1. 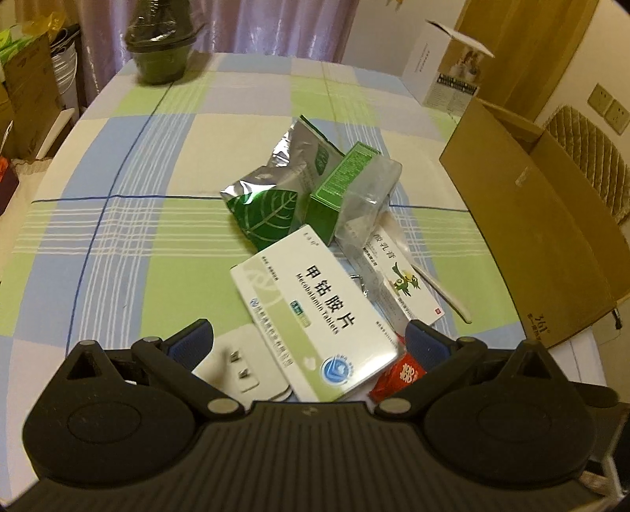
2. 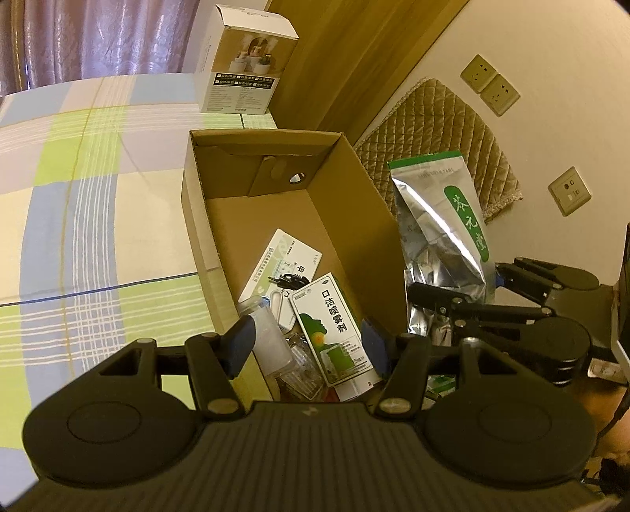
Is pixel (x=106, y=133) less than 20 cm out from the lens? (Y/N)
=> N
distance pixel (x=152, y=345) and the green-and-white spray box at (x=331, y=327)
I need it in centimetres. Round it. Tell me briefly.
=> Roughly 23 cm.
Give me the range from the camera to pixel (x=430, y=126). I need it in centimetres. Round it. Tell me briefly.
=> It's roughly 67 cm from the lens.
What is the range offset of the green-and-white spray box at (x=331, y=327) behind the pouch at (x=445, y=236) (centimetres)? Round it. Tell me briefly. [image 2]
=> Close to 12 cm.
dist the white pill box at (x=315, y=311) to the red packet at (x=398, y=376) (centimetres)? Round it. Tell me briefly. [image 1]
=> It comes to 9 cm.
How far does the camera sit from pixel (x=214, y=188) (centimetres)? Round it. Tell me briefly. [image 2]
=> 37 cm.
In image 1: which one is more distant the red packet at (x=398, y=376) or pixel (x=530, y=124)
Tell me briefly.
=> Farther: pixel (x=530, y=124)
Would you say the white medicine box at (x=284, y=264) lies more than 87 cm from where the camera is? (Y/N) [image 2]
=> N
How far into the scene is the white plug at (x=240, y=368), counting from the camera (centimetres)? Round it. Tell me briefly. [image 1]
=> It's 17 cm away.
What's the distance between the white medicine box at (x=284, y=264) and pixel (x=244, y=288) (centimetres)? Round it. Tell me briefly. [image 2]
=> roughly 6 cm
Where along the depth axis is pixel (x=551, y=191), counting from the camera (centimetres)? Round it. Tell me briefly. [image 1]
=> Roughly 23 cm.
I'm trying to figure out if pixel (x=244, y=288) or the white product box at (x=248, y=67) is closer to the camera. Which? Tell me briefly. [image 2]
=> Pixel (x=244, y=288), I think.
